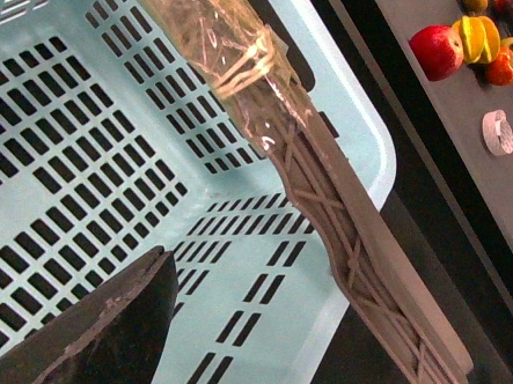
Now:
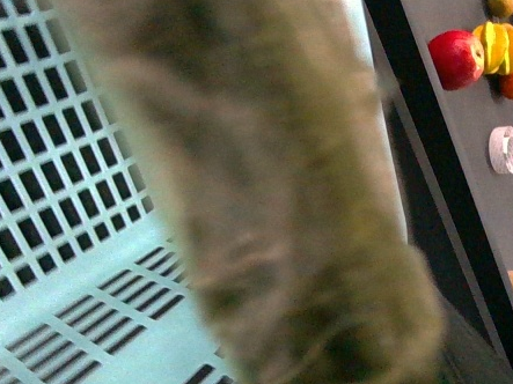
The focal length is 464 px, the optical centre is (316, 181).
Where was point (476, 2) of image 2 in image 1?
[451, 0]
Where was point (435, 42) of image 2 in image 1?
[415, 38]
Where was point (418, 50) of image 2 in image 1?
[399, 45]
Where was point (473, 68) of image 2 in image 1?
[453, 57]
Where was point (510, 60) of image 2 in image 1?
[490, 49]
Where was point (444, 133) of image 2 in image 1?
[434, 118]
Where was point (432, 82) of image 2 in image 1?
[416, 73]
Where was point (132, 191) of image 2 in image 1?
[165, 181]
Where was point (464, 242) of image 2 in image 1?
[469, 219]
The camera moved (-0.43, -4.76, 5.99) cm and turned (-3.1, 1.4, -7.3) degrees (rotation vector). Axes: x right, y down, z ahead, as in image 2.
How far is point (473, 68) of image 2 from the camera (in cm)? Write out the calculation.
Same point in image 1: (453, 57)
Lens distortion: small
With the camera's turn undone = (453, 57) rotated by (3.1, -1.4, 7.3) degrees = (459, 49)
Shift in y = 49 − 68 = -19 px
Pixels from centre = 49 − 181 = -132 px
Depth = (focal length × move down − pixels from centre × move ahead) ÷ shift = (464 × (-4.76) − (-132) × 5.99) ÷ (-19) = (-2208.64 − (-790.68)) ÷ (-19) = -1417.96 ÷ (-19) = 74.6 cm
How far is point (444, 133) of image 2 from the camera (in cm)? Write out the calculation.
Same point in image 1: (434, 118)
Lens distortion: small
With the camera's turn undone = (434, 118) rotated by (3.1, -1.4, 7.3) degrees = (432, 108)
Shift in y = 108 − 133 = -25 px
Pixels from centre = 108 − 181 = -73 px
Depth = (focal length × move down − pixels from centre × move ahead) ÷ shift = (464 × (-4.76) − (-73) × 5.99) ÷ (-25) = (-2208.64 − (-437.27)) ÷ (-25) = -1771.37 ÷ (-25) = 70.9 cm
